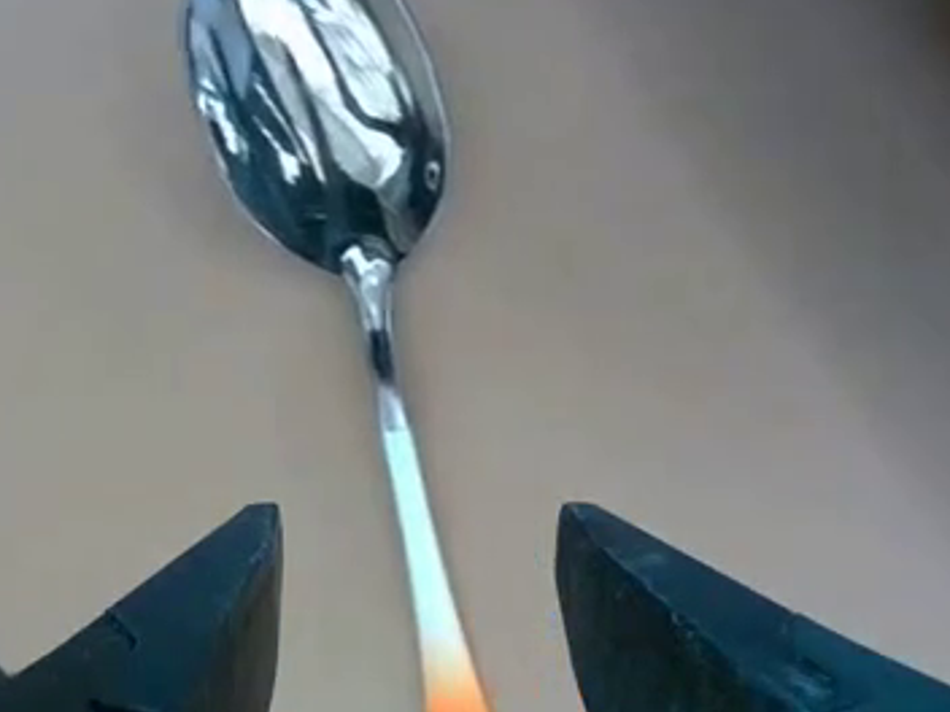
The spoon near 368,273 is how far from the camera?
The camera is 15.2cm from the spoon near 368,273.
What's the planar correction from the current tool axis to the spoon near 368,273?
Shift 1.0cm to the left and 2.3cm up.
